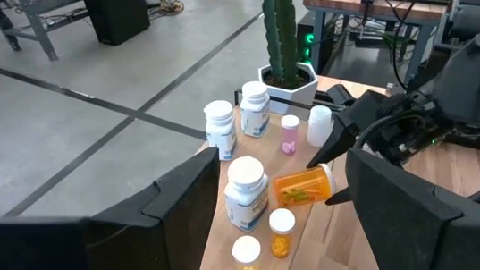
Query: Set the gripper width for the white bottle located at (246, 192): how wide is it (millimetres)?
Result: about 49 mm
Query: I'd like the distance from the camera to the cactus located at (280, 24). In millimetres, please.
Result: about 588 mm
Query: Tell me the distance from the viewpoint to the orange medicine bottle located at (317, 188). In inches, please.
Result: about 13.1 in
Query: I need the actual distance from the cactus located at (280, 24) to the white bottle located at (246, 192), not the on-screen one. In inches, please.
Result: about 15.2 in
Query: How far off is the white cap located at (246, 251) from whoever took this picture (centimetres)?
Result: about 27.2 cm
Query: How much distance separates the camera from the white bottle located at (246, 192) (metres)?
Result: about 0.308 m
